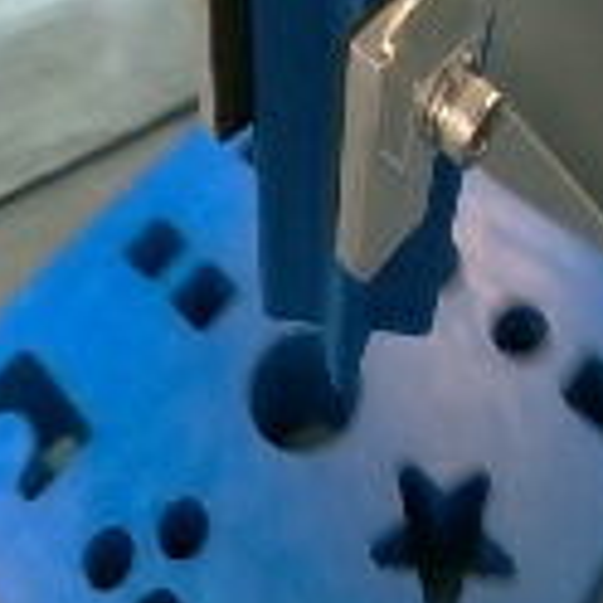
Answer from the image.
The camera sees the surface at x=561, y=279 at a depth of 0.296 m.
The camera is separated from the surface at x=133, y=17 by 0.440 m.
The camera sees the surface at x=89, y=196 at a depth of 0.420 m.
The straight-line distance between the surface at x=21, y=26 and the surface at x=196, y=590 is 0.287 m.
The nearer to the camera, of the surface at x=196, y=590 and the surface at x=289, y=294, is the surface at x=289, y=294.
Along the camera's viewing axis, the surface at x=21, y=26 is 0.424 m out.
